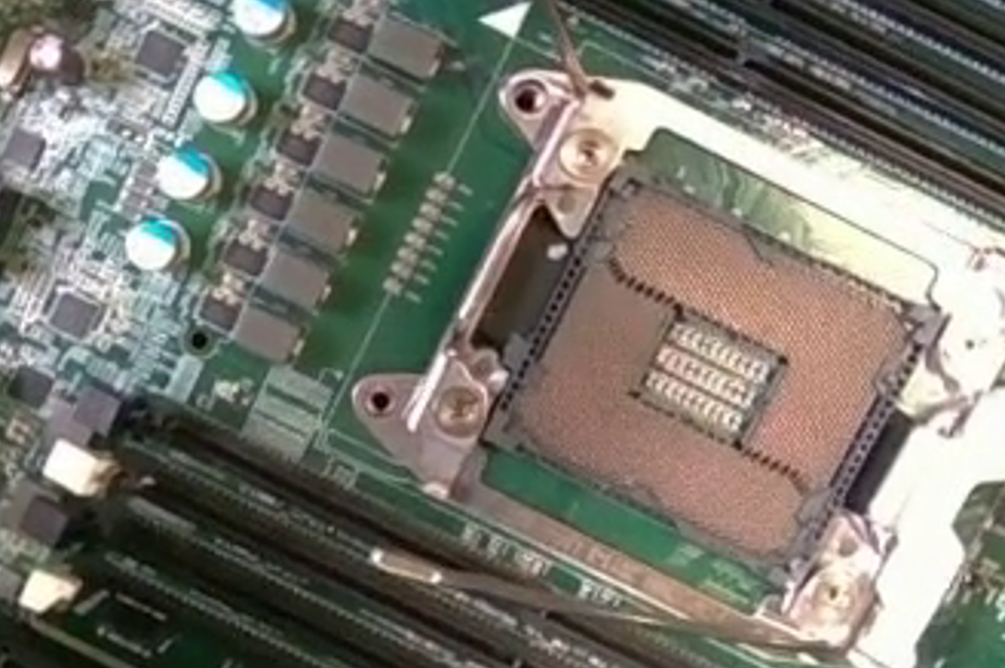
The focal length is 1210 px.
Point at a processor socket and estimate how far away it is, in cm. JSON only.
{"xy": [709, 372], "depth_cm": 20.3}
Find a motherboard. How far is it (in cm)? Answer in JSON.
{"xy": [173, 50], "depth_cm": 20.2}
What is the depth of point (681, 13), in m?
0.193
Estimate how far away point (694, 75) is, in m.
0.199
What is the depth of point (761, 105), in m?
0.198
